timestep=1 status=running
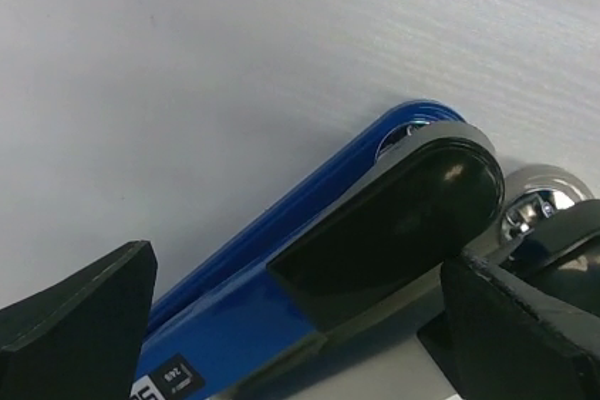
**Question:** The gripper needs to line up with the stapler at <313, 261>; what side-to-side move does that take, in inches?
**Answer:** 0.2 inches right, approximately.

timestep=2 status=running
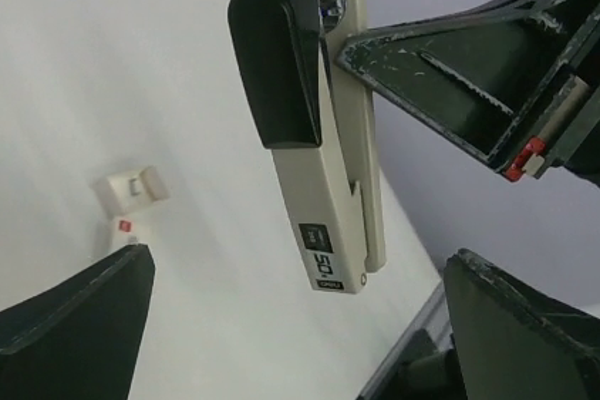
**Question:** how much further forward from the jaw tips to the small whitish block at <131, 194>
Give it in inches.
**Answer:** Around 7.7 inches forward.

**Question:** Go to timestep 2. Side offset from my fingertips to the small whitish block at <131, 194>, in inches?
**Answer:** Looks like 5.1 inches left.

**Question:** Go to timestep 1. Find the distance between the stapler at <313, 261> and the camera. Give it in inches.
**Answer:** Around 5.8 inches.

